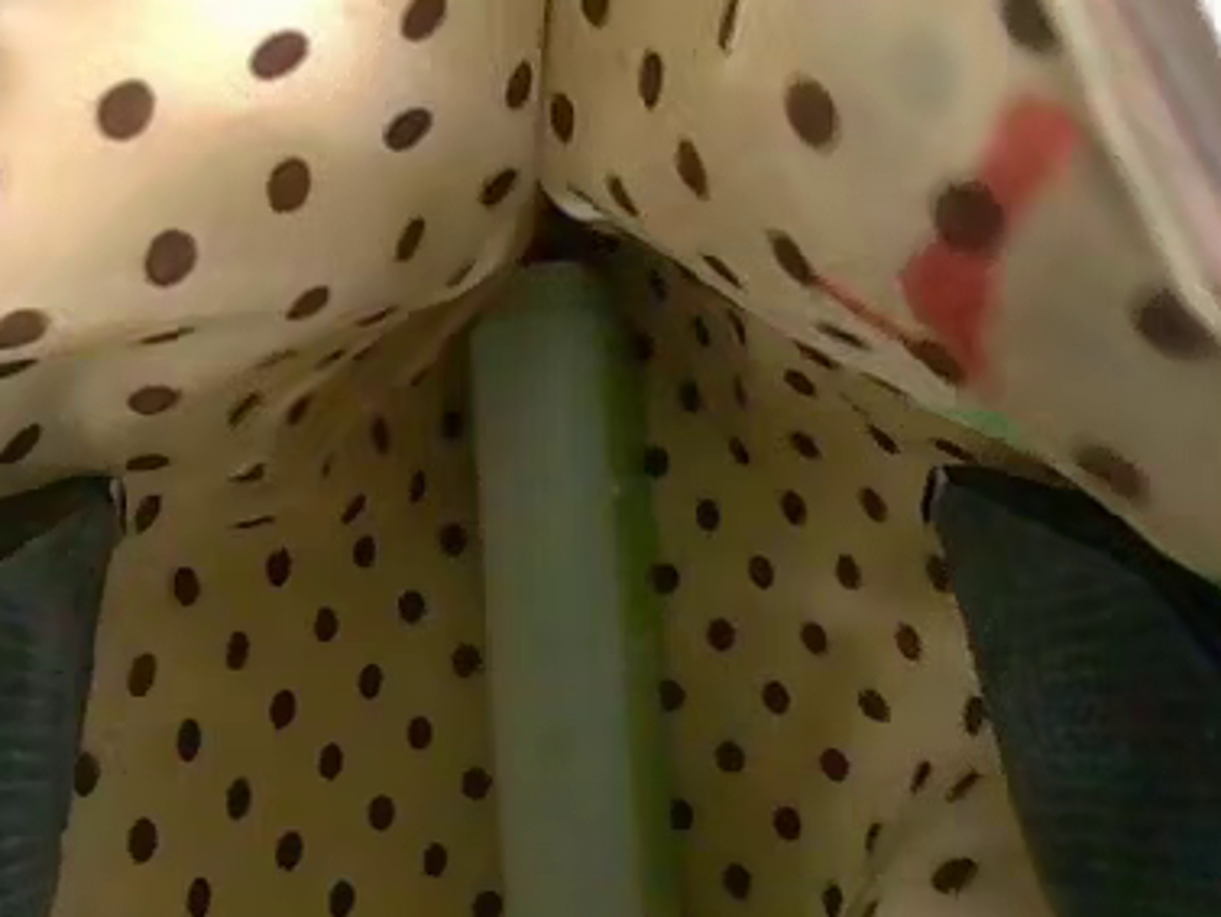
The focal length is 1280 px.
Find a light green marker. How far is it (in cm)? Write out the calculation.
Location: (574, 704)
Edges: (493, 732), (661, 723)
Size in pixels = sqrt((661 - 493)**2 + (732 - 723)**2) = 168 px
Actual size ~ 1.7 cm
Distance from the camera = focal length * actual size / size in pixels = 1280 * 1.7 / 168 = 13.0 cm
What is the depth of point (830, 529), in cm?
12.3
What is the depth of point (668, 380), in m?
0.135
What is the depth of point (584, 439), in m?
0.134
